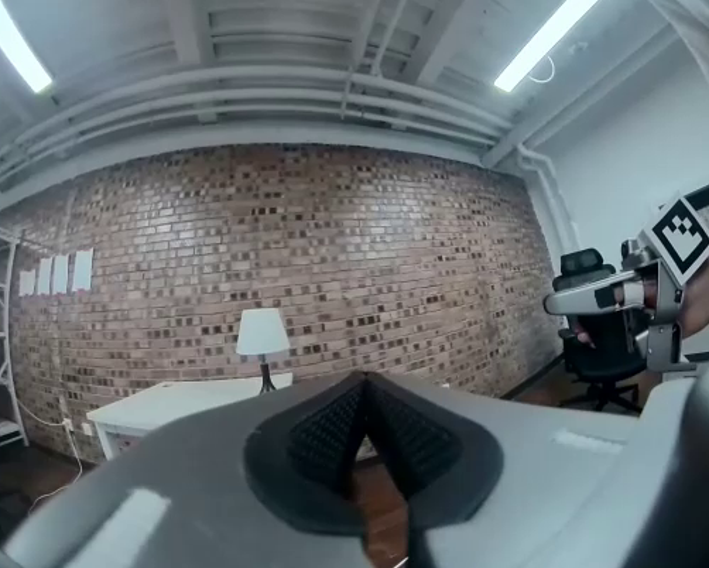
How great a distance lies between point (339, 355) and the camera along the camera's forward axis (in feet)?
4.230

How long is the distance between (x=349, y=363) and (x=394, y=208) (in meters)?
1.171

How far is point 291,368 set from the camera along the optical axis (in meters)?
1.205

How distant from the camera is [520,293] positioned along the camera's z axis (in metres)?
1.812

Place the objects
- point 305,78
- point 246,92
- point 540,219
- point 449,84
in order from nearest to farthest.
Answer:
point 246,92 → point 305,78 → point 449,84 → point 540,219

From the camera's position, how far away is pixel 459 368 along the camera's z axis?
1485 millimetres

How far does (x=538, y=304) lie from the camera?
6.180 feet

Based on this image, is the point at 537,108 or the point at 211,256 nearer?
the point at 211,256

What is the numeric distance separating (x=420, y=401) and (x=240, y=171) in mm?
1717

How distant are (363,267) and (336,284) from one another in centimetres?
21.8

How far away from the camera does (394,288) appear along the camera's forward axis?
1456mm

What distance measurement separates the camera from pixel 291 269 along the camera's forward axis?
4.266 ft

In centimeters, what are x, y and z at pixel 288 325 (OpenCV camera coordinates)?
(-39.0, 25.0, 124.3)

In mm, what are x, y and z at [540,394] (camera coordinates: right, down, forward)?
(1680, 1058, 1469)

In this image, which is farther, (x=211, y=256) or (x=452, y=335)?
(x=452, y=335)

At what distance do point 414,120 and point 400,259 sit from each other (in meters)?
1.450

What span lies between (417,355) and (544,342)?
167.6 cm

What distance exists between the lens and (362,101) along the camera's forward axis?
1268 mm

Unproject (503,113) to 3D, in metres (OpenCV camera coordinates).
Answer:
(1.804, -2.042, 1.785)

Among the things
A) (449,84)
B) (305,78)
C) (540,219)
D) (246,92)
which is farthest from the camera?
(540,219)

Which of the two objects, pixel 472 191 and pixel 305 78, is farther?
pixel 472 191

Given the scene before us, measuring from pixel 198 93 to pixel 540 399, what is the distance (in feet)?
11.722

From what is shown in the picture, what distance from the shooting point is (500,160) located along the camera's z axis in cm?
191.0
